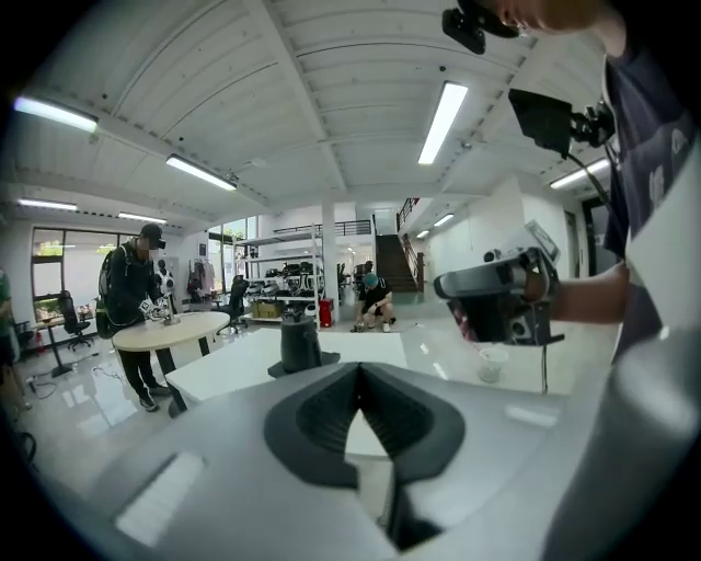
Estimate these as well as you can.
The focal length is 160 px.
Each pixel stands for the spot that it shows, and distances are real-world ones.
Input: Between the point at [290, 346] and the point at [472, 347], how far is it? Tell me briefly.
Output: About 7.7 ft apart.
Input: I need to know which of the kettle @ [297, 342] and the point at [319, 310] is farther from the camera. Answer in a sentence.
Output: The point at [319, 310] is deeper.
Input: Work out which of the point at [299, 171] and the point at [433, 317] is closer to the camera. Answer in a sentence.
Output: The point at [299, 171] sits closer.
Input: Does the camera see the point at [472, 347] from a shorter distance than the point at [290, 346]? Answer yes or no.
Output: no
Input: the point at [374, 180] further from lens than the point at [386, 358]
Answer yes or no.
Output: yes
Input: Judging from the image, how far is the point at [433, 317] from the kettle @ [297, 342]? Tell me briefly.
Output: approx 10.7 ft
